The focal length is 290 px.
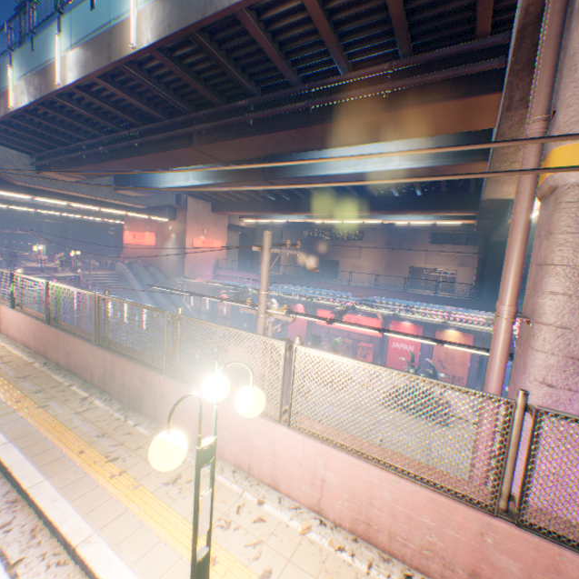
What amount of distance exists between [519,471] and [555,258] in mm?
3017

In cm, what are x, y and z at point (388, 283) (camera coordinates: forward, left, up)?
(4572, -1559, 102)

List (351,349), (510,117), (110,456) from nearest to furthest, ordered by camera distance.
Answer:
(110,456) < (510,117) < (351,349)

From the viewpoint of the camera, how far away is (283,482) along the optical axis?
4.16m

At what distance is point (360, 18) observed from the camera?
7409 millimetres

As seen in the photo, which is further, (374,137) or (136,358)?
(374,137)

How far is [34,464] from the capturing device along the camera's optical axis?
4398 mm

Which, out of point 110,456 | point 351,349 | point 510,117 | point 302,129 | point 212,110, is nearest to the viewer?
point 110,456

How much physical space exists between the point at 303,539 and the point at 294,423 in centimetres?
131

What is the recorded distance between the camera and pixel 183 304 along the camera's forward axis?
32742 millimetres

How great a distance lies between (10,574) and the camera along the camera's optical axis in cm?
315

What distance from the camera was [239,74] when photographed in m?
9.78

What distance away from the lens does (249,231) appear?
44.4 metres

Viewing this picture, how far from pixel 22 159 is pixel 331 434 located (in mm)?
27692

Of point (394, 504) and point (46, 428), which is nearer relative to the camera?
point (394, 504)

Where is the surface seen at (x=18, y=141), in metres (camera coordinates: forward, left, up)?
(18.32, 17.05, 9.34)

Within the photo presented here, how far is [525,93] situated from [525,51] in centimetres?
102

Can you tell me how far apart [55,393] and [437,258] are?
45165mm

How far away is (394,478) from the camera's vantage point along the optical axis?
3.35 m

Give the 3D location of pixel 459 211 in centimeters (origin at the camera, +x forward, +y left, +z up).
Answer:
(2225, -1302, 600)

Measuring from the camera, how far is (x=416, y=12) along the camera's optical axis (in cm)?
706

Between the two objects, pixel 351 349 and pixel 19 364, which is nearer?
pixel 19 364

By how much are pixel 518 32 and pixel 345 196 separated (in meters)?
21.9
